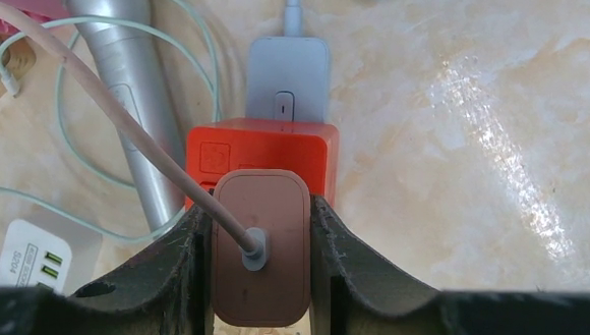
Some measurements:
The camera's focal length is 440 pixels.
What's the camera's distance to the point at 541,238? Give it in inches. No need to be exact. Digits only.
10
Is the point at 209,296 further away from the camera than the point at 424,145?
no
If you stretched a string from the point at 424,145 straight to the point at 569,99, how long would it be? Give it in inches. No need to be exact. Digits only.
3
